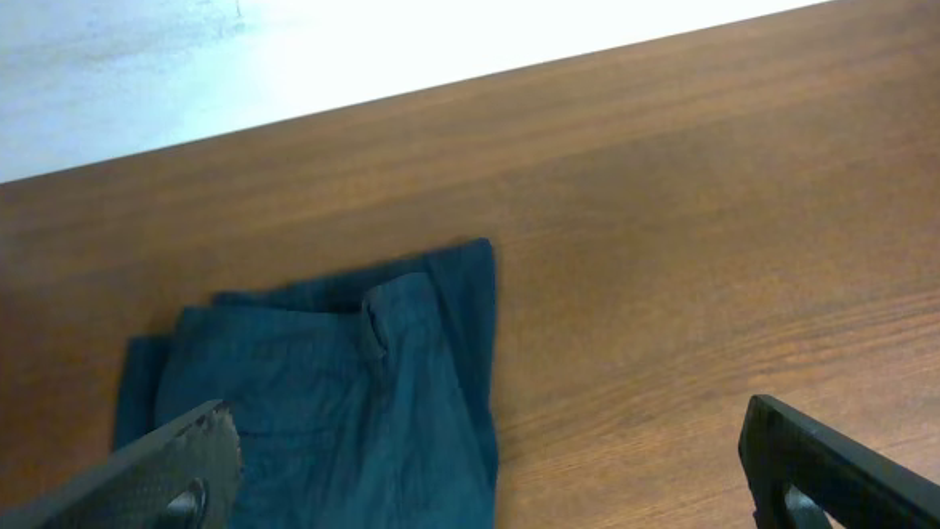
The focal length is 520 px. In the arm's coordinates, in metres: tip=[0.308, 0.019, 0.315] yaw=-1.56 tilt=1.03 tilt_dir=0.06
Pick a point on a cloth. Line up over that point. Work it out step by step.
Cloth: at (343, 358)
Where the gripper would land: below the image
Error right in the image ~ -0.134 m
Error up in the image ~ 0.117 m
Image right, in the arm's axes = (cos(yaw), sin(yaw)) = (cos(-1.56), sin(-1.56)) = (0.011, -1.000)
Image up, in the arm's axes = (-sin(yaw), cos(yaw)) = (1.000, 0.011)
Move = error right * image right + error up * image up = -0.134 * (0.011, -1.000) + 0.117 * (1.000, 0.011) = (0.116, 0.135) m
Goal = tip + move = (0.308, 0.019) + (0.116, 0.135) = (0.424, 0.154) m
Distance to move = sqrt(0.116**2 + 0.135**2) = 0.178 m
Lined up before the move (within 0.02 m)? 0.178 >= 0.02, so no
